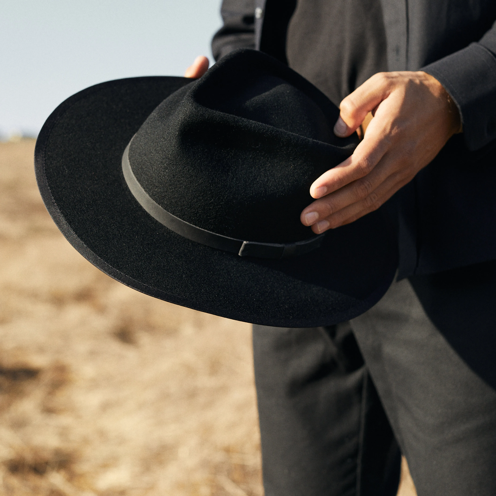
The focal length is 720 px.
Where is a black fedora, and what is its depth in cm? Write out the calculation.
Location: (213, 194)
Endpoints: (47, 122), (394, 271)
Apparent size = √((394 - 47)² + (271 - 122)²) = 378 px
True size ≈ 30.4 cm
Distance from the camera = focal length × true size / apparent size = 720 × 30.4 / 378 = 57.9 cm
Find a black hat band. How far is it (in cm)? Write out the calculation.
Location: (208, 235)
Endpoints: (126, 183), (302, 254)
Apparent size = √((302 - 126)² + (254 - 183)²) = 190 px
True size ≈ 15.3 cm
Distance from the camera = focal length × true size / apparent size = 720 × 15.3 / 190 = 58.0 cm
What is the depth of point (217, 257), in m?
0.58
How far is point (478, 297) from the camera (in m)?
0.63
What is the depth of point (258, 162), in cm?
56.8
